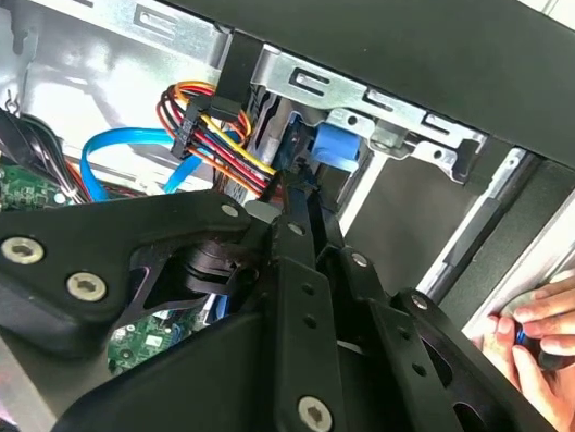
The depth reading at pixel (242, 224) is 114 mm.
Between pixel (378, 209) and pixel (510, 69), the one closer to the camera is pixel (510, 69).
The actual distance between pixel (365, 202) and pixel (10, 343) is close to 258 mm.
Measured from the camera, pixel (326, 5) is 119 mm away.
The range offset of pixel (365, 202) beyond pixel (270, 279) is 205 mm.
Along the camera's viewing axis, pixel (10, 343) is 63 mm out.
